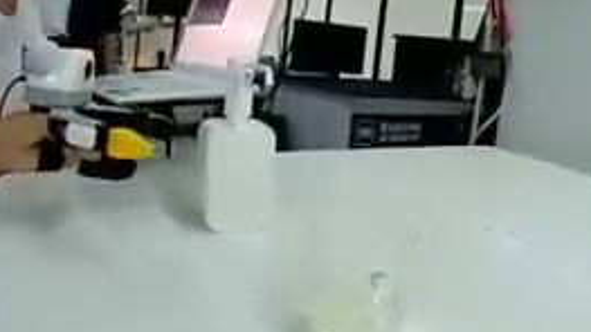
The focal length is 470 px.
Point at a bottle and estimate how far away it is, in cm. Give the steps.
Location: (237, 146)
Endpoints: (198, 150), (273, 150)
Span in the image = 273 - 198 = 75 px
True span ≈ 8.3 cm
Distance = focal length × true span / span in the image = 470 × 8.3 / 75 = 52.0 cm
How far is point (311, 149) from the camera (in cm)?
270.2
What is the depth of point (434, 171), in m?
0.914
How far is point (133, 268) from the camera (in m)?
0.396
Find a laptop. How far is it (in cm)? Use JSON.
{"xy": [232, 7], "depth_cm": 87.1}
